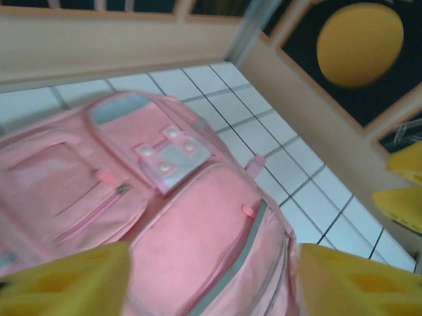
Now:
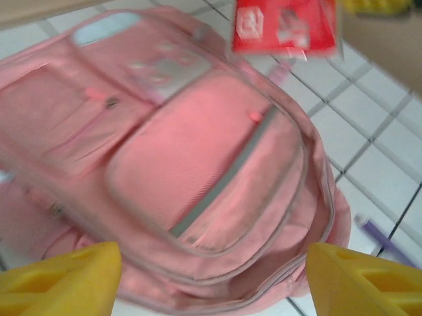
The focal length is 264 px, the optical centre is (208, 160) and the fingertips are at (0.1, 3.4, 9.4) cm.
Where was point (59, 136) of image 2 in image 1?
[70, 220]
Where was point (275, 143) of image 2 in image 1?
[264, 241]
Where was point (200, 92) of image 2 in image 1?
[202, 185]
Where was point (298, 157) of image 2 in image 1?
[282, 255]
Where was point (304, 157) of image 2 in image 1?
[284, 254]
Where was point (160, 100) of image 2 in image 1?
[167, 190]
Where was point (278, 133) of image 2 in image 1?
[267, 230]
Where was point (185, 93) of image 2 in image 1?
[189, 186]
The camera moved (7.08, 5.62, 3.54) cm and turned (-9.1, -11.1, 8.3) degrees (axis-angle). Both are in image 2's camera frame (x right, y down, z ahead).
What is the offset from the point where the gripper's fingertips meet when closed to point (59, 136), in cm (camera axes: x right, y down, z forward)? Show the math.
In image 1: (70, 220)
Lens distortion: small
Corrected for the turn = (70, 220) rotated by (9.1, 11.1, -8.3) degrees = (138, 188)
Shift in x = 138 − 59 = 79 px
Pixels from centre = 138 − 208 = -70 px
Depth = (focal length × move right − pixels from centre × move ahead) / shift = (264 × 7.08 − (-70) × 3.54) / 79 = (1869.12 − (-247.8)) / 79 = 2116.92 / 79 = 26.8 cm
Right of the camera ≈ -15.3 cm
Down from the camera ≈ -2.4 cm
Offset = (right, down, depth) − fingertips = (-15.3, -2.4, 26.8) − (0.1, 3.4, 9.4) = (-15.4, -5.8, 17.4) cm
Would the fingertips close on that exact spot? no
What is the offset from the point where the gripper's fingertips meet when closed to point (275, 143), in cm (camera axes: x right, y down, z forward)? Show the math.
In image 1: (264, 241)
Lens distortion: small
Corrected for the turn = (264, 241) rotated by (9.1, 11.1, -8.3) degrees = (326, 188)
Shift in x = 326 − 275 = 51 px
Pixels from centre = 326 − 208 = 118 px
Depth = (focal length × move right − pixels from centre × move ahead) / shift = (264 × 7.08 − 118 × 3.54) / 51 = (1869.12 − 417.72) / 51 = 1451.4 / 51 = 28.5 cm
Right of the camera = (x − centre x) × depth / focal length = (275 − 208) × 28.5 / 264 = 7.2 cm
Down from the camera = (y − centre y) × depth / focal length = (143 − 160) × 28.5 / 264 = -1.8 cm
Offset = (right, down, depth) − fingertips = (7.2, -1.8, 28.5) − (0.1, 3.4, 9.4) = (7.1, -5.2, 19.1) cm
Would the fingertips close on that exact spot? no
